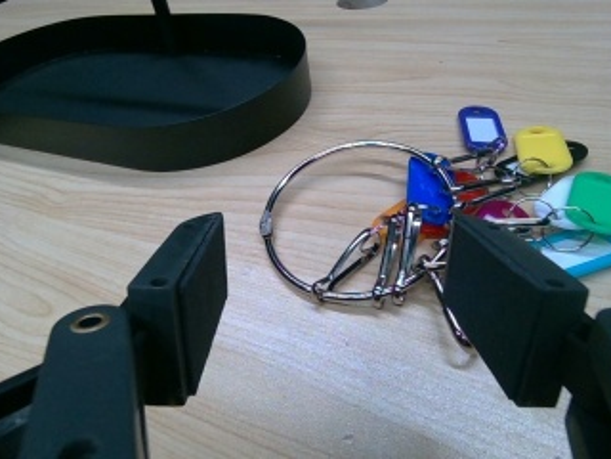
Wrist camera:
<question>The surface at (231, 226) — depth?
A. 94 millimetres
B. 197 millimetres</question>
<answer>B. 197 millimetres</answer>
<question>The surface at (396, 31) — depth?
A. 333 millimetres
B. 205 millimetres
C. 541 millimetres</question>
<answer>A. 333 millimetres</answer>
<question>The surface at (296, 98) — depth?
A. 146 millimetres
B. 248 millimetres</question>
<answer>B. 248 millimetres</answer>
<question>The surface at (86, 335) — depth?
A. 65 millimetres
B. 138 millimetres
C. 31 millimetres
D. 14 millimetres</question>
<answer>A. 65 millimetres</answer>
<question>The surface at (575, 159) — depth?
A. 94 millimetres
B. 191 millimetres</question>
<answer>B. 191 millimetres</answer>
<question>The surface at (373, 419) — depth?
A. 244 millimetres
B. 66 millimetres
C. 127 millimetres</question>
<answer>C. 127 millimetres</answer>
